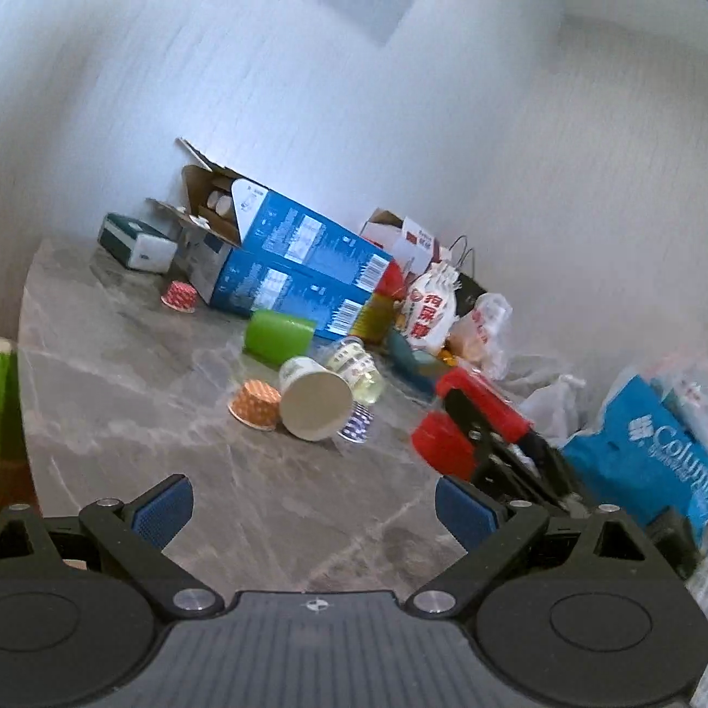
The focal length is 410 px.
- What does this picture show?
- A gripper faces a grey marbled table cluttered with cups, boxes, bags and other packaging against a pale wall.
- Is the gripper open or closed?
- The gripper is open.
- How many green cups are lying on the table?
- One
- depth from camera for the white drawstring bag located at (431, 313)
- 73.6 centimeters
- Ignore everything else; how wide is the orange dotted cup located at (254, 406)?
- 4.5 centimeters
